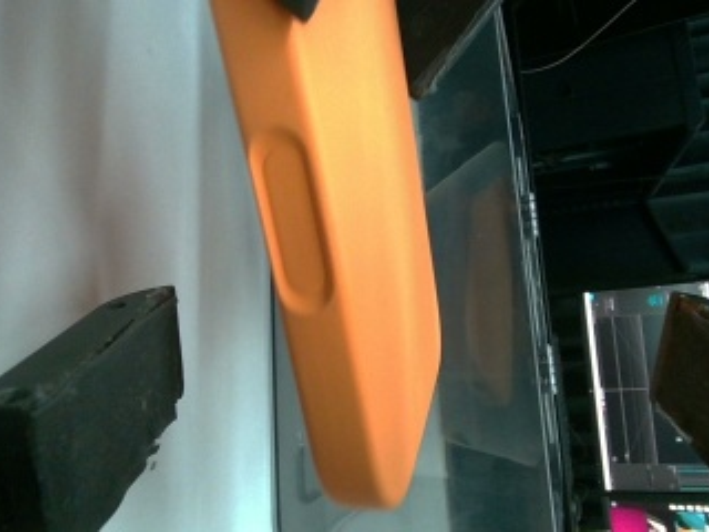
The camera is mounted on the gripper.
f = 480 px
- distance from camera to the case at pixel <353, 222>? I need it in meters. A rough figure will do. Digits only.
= 0.07
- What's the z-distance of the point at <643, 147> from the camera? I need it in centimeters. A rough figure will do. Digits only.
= 140
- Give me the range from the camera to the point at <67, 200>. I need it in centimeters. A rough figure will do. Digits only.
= 12
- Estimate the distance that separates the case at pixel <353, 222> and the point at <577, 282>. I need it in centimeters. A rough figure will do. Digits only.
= 166
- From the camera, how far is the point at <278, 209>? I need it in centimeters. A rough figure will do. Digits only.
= 6
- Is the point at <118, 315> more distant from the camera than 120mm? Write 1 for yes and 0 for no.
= 0
